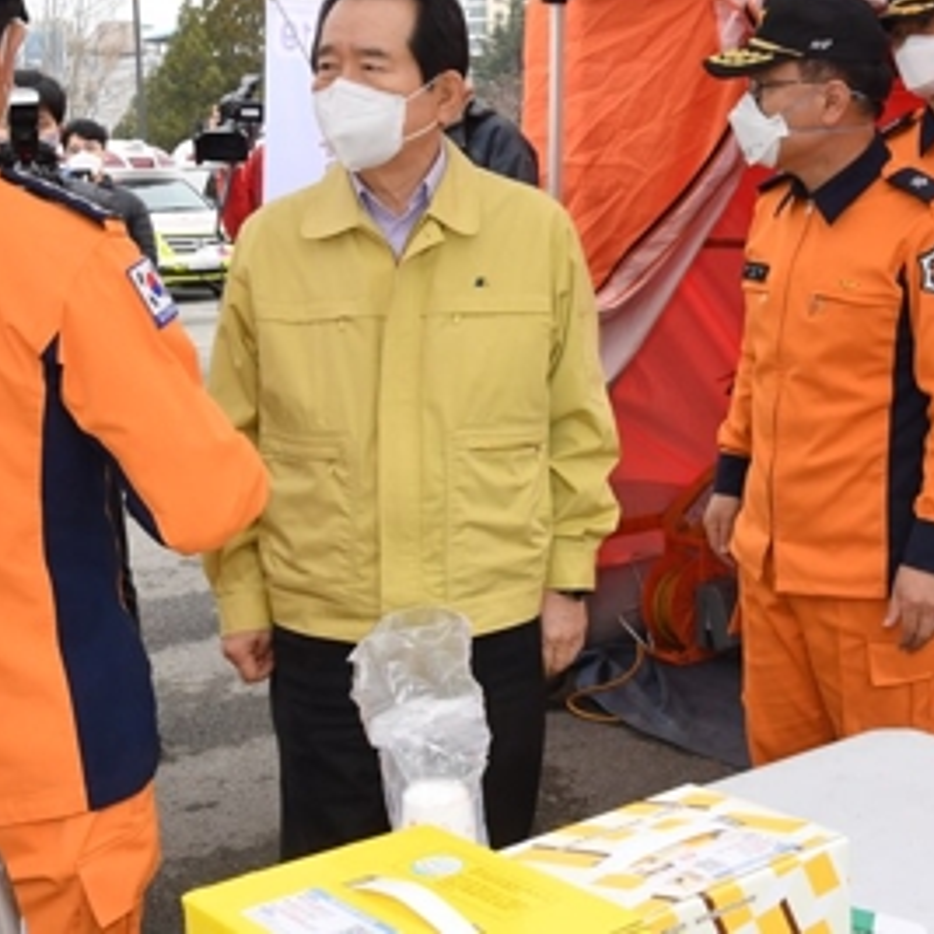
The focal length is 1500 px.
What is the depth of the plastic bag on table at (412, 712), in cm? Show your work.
Opposite edges: (428, 607), (475, 842)
Actual span ≈ 23.4 cm
Span in the image = √((475 - 428)² + (842 - 607)²) = 240 px
Depth = focal length · actual span / span in the image = 1500 · 23.4 / 240 = 146.2 cm
